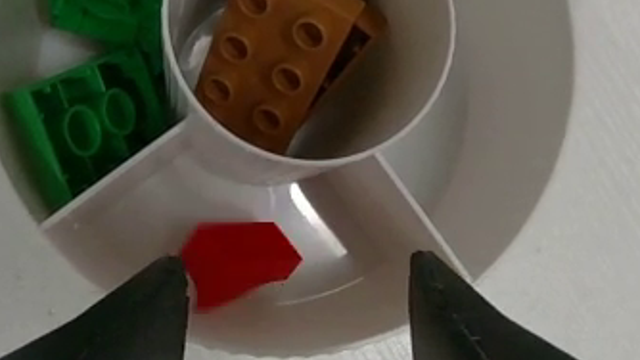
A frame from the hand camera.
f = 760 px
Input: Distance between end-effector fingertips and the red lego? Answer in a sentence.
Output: Distance from the claw tips to the red lego is estimated at 9.1 centimetres.
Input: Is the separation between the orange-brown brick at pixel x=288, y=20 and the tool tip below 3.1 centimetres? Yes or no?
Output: No.
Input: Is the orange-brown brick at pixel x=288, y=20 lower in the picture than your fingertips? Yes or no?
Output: No.
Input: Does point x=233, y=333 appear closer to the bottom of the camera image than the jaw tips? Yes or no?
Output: Yes.
